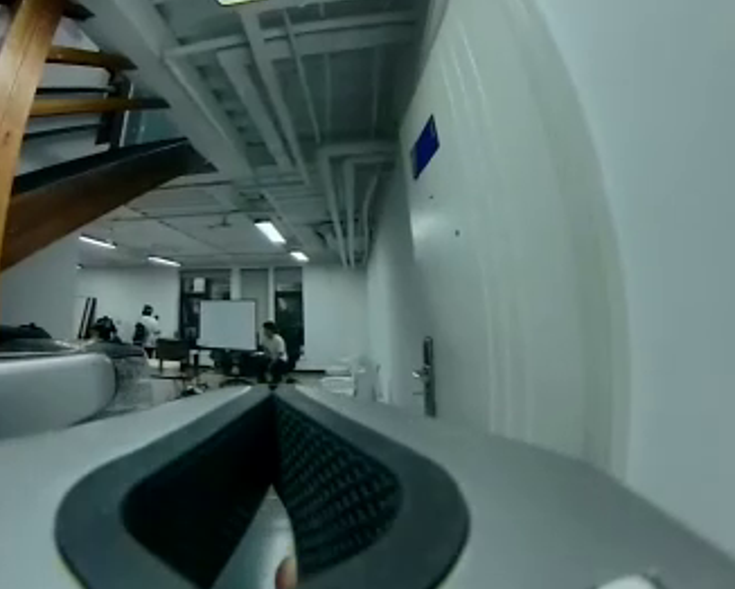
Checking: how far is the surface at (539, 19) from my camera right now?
0.405 m.

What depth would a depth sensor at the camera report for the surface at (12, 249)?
0.626 m.

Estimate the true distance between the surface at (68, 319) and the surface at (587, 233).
3.052 m.

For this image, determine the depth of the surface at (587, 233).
0.440 m.

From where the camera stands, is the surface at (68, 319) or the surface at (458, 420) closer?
The surface at (458, 420).

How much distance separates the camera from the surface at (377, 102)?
1.663 m.

